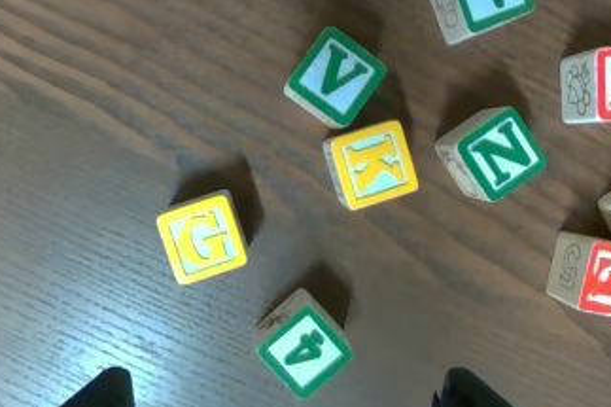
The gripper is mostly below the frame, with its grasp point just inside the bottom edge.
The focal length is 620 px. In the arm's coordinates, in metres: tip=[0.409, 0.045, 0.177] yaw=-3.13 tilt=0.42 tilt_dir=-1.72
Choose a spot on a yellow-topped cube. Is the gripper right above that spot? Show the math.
Yellow-topped cube: pixel (197, 226)
Where the gripper would land: (250, 254)
Error right in the picture ≈ -0.021 m
Error up in the picture ≈ 0.011 m
Picture right, in the arm's axes = (cos(yaw), sin(yaw)) = (cos(-3.13), sin(-3.13)) = (-1.000, -0.012)
Picture up, in the arm's axes = (-sin(yaw), cos(yaw)) = (0.012, -1.000)
Move = error right · picture right + error up · picture up = -0.021 · (-1.000, -0.012) + 0.011 · (0.012, -1.000) = (0.021, -0.011) m
Target = tip + move = (0.409, 0.045) + (0.021, -0.011) = (0.430, 0.034) m
Distance to move = √(0.021² + (-0.011)²) = 0.024 m
Lined up (within 0.02 m)? 0.024 ≥ 0.02, so no
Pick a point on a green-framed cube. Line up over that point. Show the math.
Green-framed cube: pixel (337, 78)
Where the gripper would land: (250, 254)
Error right in the picture ≈ 0.034 m
Error up in the picture ≈ 0.072 m
Picture right, in the arm's axes = (cos(yaw), sin(yaw)) = (cos(-3.13), sin(-3.13)) = (-1.000, -0.012)
Picture up, in the arm's axes = (-sin(yaw), cos(yaw)) = (0.012, -1.000)
Move = error right · picture right + error up · picture up = 0.034 · (-1.000, -0.012) + 0.072 · (0.012, -1.000) = (-0.033, -0.072) m
Target = tip + move = (0.409, 0.045) + (-0.033, -0.072) = (0.376, -0.027) m
Distance to move = √((-0.033)² + (-0.072)²) = 0.079 m
Lined up before moving (within 0.02 m)? 0.079 ≥ 0.02, so no
